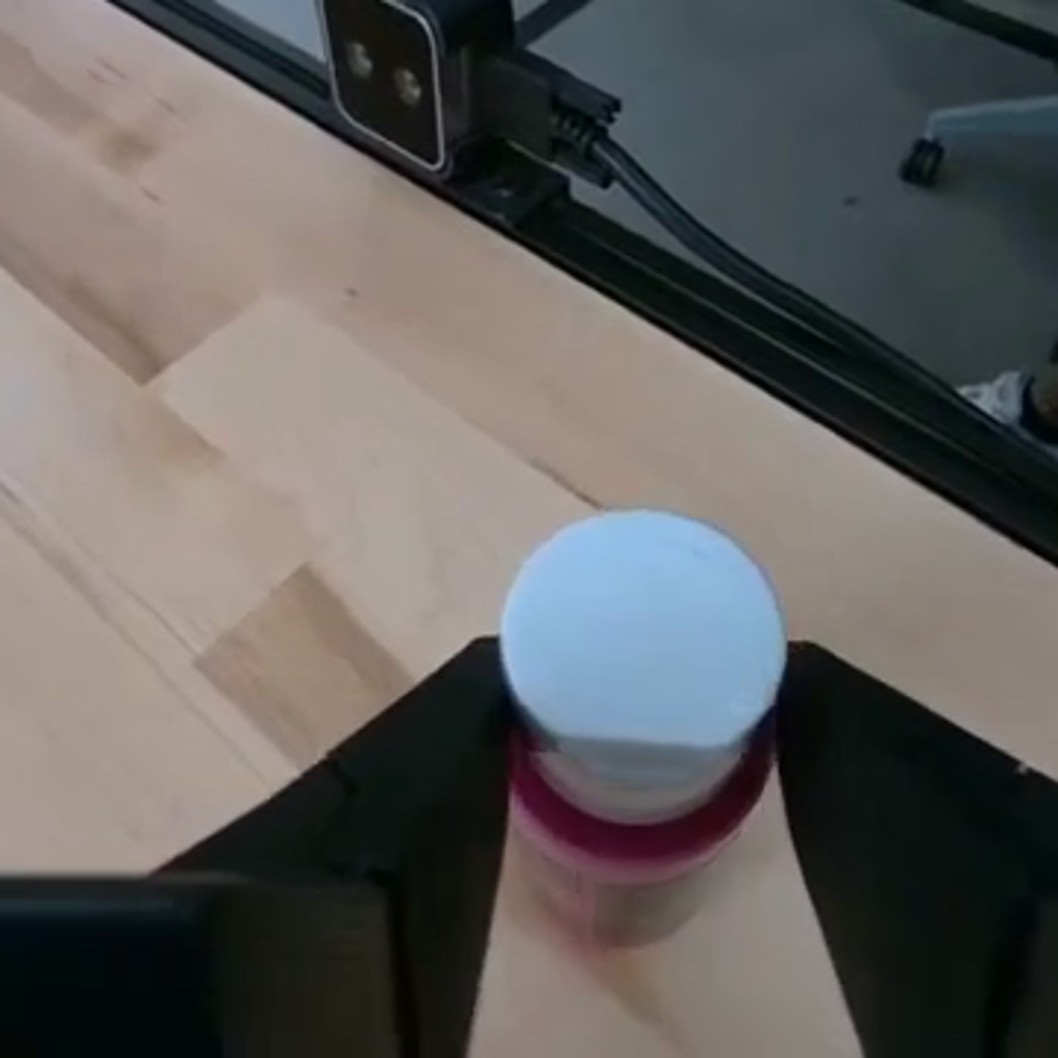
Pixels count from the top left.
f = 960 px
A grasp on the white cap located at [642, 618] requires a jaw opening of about 2.6 centimetres.
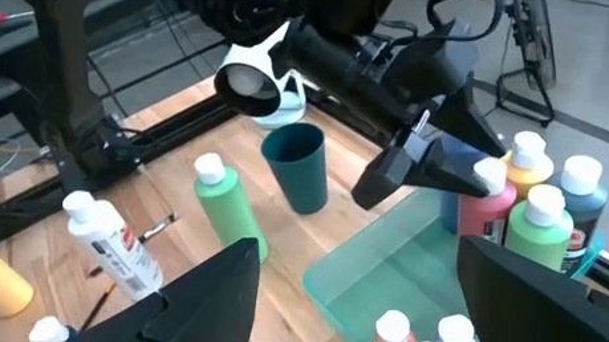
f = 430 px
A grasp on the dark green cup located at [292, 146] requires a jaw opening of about 6.8 centimetres.
